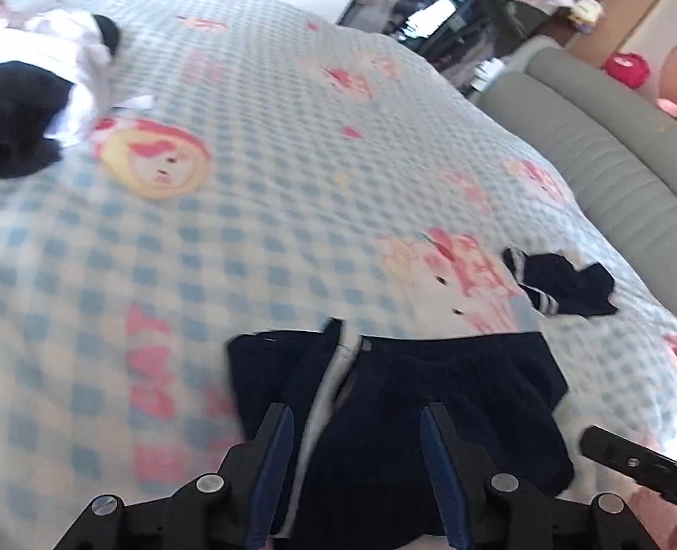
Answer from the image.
- the blanket at pixel column 273, row 160 camera range: 366 mm
- depth reading for pixel column 332, row 82: 708 mm
- depth reading for the grey padded headboard at pixel column 632, row 184: 767 mm
- pixel column 236, row 95 → pixel column 545, row 153 length: 1001 mm
